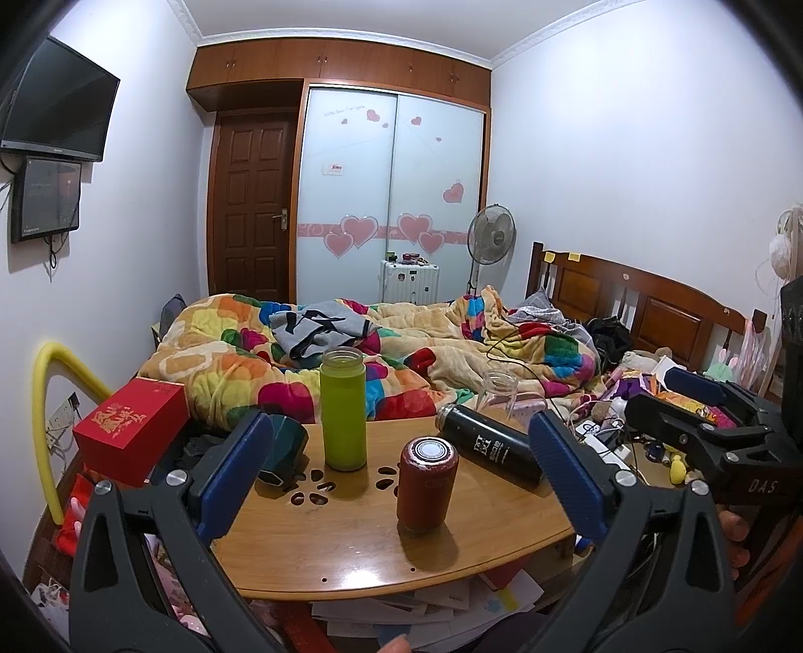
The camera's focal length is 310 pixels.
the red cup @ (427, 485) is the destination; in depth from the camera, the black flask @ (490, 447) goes closer
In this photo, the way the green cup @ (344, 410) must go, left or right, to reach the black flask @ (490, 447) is right.
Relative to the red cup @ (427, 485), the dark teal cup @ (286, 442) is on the left in the image.
